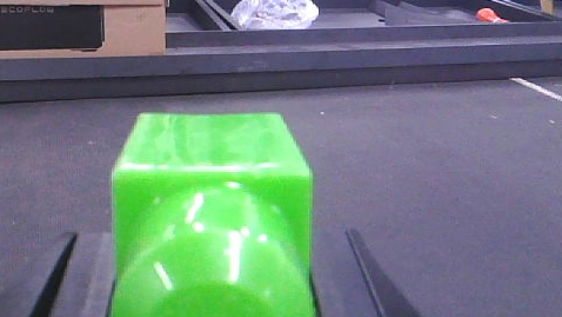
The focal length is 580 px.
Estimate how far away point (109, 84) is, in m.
0.98
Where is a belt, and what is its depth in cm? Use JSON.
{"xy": [449, 178], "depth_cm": 78.5}
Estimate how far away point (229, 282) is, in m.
0.08
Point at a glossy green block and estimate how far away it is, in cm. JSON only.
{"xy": [212, 202], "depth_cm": 9.0}
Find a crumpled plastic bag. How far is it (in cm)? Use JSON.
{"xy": [273, 10], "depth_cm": 175.2}
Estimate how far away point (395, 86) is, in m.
1.10
